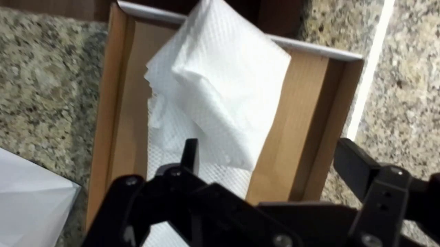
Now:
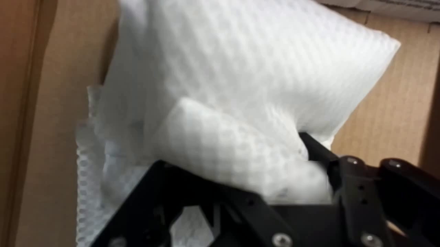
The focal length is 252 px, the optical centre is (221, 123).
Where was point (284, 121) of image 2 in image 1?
[241, 107]
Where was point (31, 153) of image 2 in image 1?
[122, 113]
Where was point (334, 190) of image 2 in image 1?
on the gripper
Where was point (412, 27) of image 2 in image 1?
[314, 57]
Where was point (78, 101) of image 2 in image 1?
[145, 88]
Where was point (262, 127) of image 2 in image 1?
[232, 110]
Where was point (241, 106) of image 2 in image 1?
[224, 103]
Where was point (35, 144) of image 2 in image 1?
[124, 109]
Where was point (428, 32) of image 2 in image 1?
[322, 60]
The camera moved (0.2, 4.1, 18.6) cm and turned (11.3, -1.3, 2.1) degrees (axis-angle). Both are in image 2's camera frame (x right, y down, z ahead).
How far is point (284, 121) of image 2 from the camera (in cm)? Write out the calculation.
In image 1: (241, 107)
Lens distortion: small
Corrected for the turn = (241, 107) rotated by (-11.3, 1.3, -2.1) degrees = (247, 156)
Disparity in x = 247 - 284 = -37 px
Pixels from centre = 247 - 221 = 26 px
Depth = (focal length * move right - pixels from centre * move ahead) / disparity = (252 * 0.2 - 26 * 18.6) / (-37) = (50.4 - 483.6) / (-37) = -433.2 / (-37) = 11.7 cm
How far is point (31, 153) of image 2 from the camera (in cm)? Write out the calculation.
In image 1: (122, 113)
Lens distortion: small
Corrected for the turn = (122, 113) rotated by (-11.3, 1.3, -2.1) degrees = (128, 166)
Disparity in x = 128 - 31 = 97 px
Pixels from centre = 128 - 221 = -93 px
Depth = (focal length * move right - pixels from centre * move ahead) / disparity = (252 * 0.2 - (-93) * 18.6) / 97 = (50.4 - (-1729.8)) / 97 = 1780.2 / 97 = 18.4 cm
